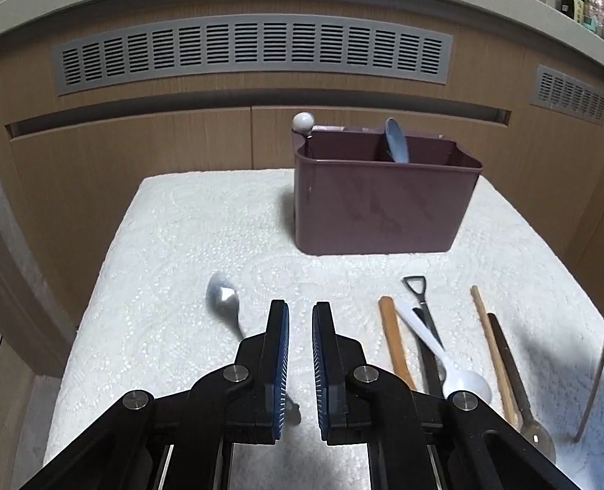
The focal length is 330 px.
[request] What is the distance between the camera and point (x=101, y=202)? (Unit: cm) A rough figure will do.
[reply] approx. 48 cm
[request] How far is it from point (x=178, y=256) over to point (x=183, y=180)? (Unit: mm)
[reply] approx. 163 mm
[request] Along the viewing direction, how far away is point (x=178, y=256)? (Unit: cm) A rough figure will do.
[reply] approx. 31 cm
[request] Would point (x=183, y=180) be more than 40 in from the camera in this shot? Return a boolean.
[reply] false
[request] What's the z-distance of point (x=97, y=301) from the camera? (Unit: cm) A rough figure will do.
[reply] approx. 26 cm
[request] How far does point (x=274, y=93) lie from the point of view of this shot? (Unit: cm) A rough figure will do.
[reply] approx. 42 cm
